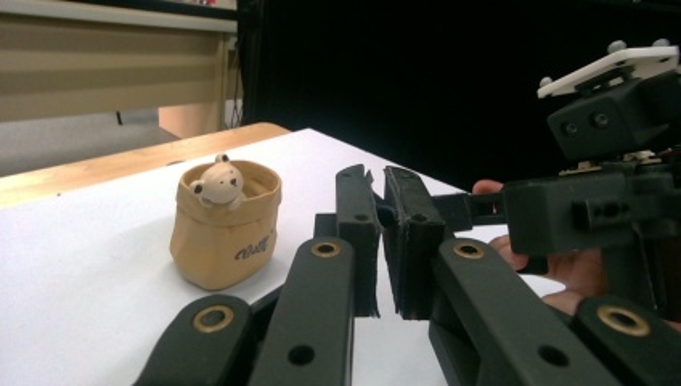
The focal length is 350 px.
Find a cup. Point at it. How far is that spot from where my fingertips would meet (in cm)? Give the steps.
Where the fingertips would meet: at (371, 199), depth ≈ 11.2 cm
Cup: at (225, 237), depth ≈ 24.7 cm
Forward = object depth − fingertip depth = 24.7 − 11.2 = 13.5 cm
Right of the fingertips ≈ -9.1 cm
Down from the fingertips ≈ 2.9 cm
Distance = √(forward² + right² + down²) = √(13.5² + (-9.1)² + 2.9²) = 16.5 cm
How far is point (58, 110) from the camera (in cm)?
130.6
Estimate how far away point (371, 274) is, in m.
0.083
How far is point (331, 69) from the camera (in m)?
1.201
